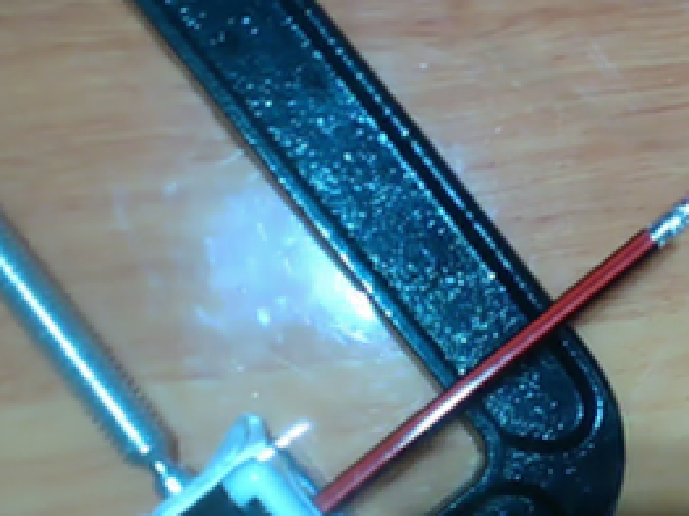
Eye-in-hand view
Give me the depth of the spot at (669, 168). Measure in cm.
About 37.6cm.
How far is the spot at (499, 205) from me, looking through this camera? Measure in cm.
About 37.8cm.
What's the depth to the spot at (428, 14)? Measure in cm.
About 38.4cm.
